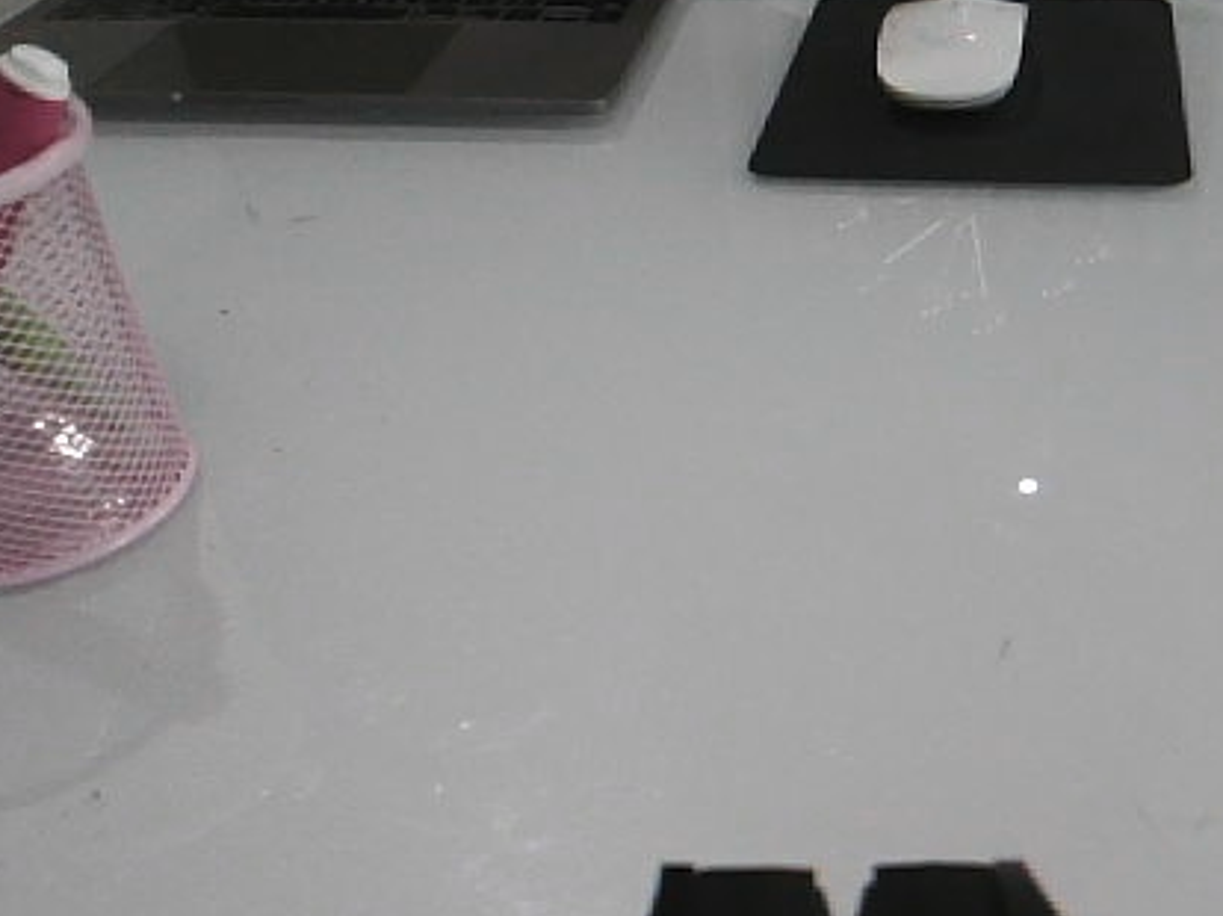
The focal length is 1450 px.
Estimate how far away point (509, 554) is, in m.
0.373
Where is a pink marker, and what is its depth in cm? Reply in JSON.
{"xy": [16, 125], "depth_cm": 32.5}
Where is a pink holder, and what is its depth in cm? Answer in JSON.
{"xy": [16, 412], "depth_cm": 34.6}
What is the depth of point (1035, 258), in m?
0.491
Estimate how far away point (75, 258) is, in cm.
34.6
